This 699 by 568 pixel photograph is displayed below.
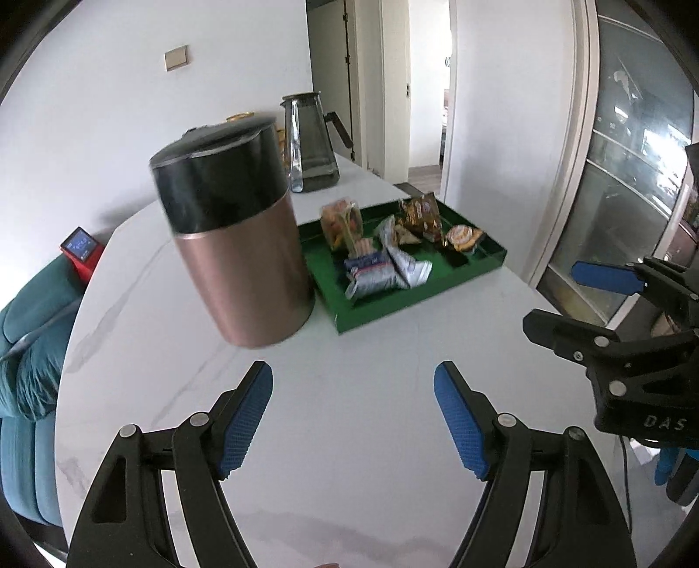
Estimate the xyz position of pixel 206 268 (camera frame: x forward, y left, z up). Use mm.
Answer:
(232, 140, 25)

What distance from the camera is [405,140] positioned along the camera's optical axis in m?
2.186

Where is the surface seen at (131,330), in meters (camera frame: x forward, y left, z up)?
(0.334, 0.366, -0.059)

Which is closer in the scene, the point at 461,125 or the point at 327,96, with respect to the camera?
the point at 461,125

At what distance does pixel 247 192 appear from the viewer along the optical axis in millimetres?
201

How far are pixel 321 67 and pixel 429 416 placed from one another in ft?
9.640

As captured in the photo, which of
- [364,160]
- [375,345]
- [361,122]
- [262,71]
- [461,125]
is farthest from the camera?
[364,160]

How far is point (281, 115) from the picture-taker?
2.657ft

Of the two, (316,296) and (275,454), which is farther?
(316,296)

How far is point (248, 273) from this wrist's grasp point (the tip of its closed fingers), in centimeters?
16.4

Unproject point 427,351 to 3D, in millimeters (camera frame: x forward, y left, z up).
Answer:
(301, -89, -67)

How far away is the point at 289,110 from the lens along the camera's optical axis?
0.492 meters

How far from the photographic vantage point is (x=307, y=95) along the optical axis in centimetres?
47.7

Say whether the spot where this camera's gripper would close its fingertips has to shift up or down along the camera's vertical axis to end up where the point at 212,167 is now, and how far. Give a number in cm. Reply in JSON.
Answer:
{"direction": "up", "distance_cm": 13.2}

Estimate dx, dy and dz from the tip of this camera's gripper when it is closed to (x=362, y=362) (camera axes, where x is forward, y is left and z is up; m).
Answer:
(0.166, -0.013, -0.041)

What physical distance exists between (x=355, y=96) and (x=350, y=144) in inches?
74.85

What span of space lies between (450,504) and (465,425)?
0.612 ft

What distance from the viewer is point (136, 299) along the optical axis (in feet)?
1.265

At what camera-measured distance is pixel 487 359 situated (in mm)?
287

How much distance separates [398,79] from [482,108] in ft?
3.630

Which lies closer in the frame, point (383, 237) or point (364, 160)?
point (383, 237)

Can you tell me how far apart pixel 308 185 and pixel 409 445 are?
57.4 centimetres

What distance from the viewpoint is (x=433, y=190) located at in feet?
7.796

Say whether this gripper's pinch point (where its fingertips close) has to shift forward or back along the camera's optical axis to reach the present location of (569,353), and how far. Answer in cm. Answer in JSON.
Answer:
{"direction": "back", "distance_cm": 4.1}

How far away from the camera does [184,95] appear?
23.45 inches

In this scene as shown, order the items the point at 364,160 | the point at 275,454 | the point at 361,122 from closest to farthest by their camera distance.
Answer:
the point at 275,454 → the point at 361,122 → the point at 364,160

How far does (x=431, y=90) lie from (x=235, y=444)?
293.0cm
